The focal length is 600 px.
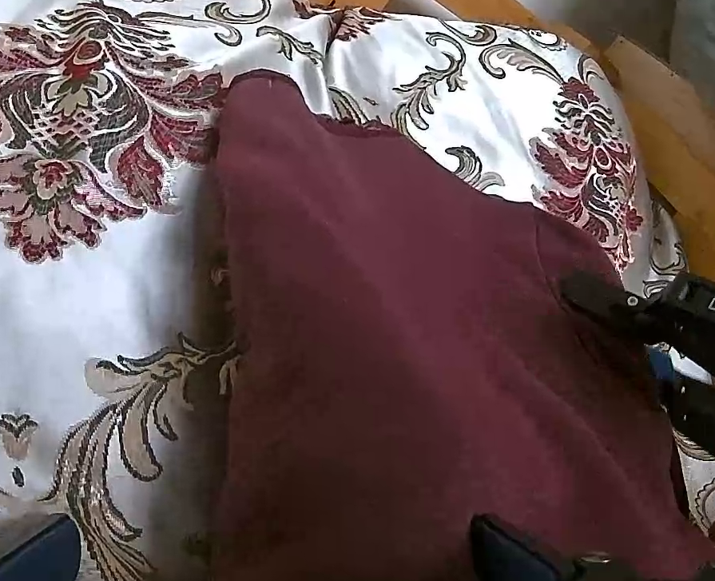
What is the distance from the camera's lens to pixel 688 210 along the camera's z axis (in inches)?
19.65

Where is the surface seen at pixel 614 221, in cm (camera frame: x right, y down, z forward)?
(18.6, -5.4, 40.2)

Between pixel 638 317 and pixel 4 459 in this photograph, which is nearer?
pixel 4 459

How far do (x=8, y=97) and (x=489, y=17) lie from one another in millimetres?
470

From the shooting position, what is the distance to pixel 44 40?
0.845 ft

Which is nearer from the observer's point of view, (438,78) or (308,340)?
(308,340)

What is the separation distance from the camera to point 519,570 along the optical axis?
0.359 feet

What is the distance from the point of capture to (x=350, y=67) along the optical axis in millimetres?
395

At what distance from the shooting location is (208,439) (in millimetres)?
189

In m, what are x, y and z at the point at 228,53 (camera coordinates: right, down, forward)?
(-0.070, -0.139, 0.322)

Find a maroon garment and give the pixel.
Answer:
(395,373)

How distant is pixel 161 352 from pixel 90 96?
5.28 inches

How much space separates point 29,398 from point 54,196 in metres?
0.09

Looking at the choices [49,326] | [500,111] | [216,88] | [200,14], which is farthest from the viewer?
[500,111]

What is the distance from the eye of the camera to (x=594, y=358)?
9.49 inches

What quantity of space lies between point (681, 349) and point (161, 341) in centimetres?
20.2

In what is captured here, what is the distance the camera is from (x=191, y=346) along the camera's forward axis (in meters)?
0.21

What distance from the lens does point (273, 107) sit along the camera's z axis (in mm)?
263
